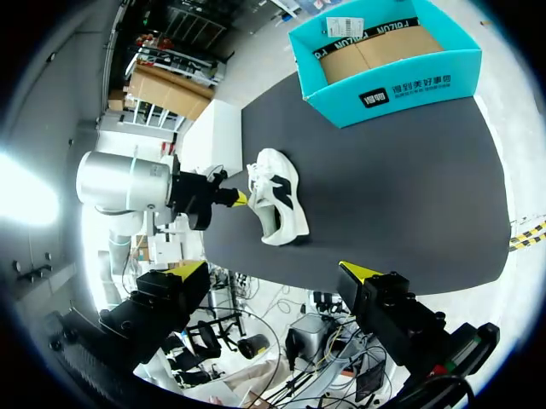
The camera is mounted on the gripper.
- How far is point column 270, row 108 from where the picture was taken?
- That's 60 cm.
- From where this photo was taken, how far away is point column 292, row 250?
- Roughly 50 cm from the viewpoint.
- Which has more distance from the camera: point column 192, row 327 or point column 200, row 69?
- Point column 200, row 69 sits farther back.
